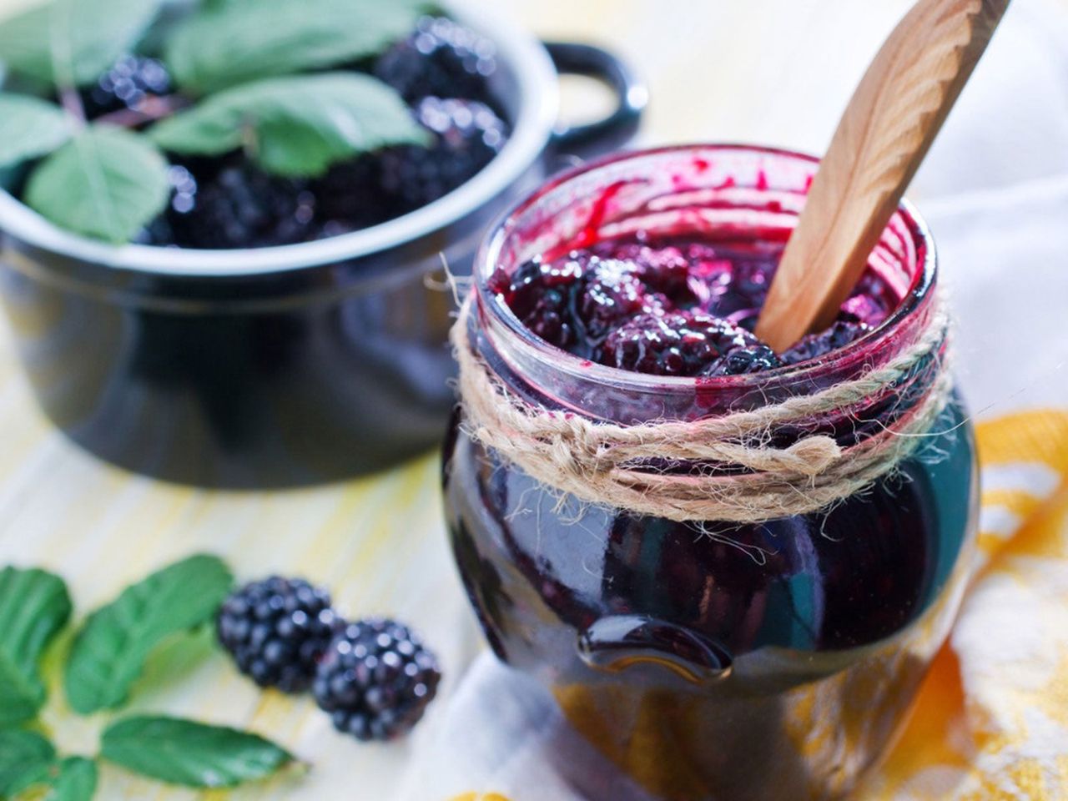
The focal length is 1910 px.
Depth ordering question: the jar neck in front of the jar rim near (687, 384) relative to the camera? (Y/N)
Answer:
N
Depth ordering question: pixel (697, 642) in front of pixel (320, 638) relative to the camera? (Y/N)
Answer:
Y
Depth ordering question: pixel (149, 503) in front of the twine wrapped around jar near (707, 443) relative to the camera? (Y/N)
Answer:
N
